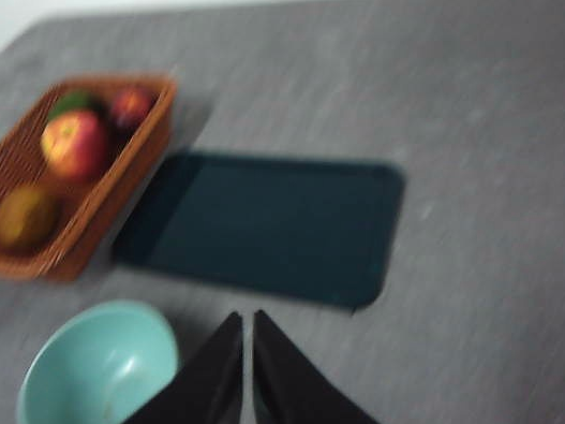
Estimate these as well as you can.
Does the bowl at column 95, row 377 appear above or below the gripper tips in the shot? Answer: below
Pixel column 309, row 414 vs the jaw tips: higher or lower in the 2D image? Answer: lower
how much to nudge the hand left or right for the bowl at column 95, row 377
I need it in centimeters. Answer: 12.2 cm left
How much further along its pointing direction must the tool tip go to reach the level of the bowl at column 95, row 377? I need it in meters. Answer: 0.214 m
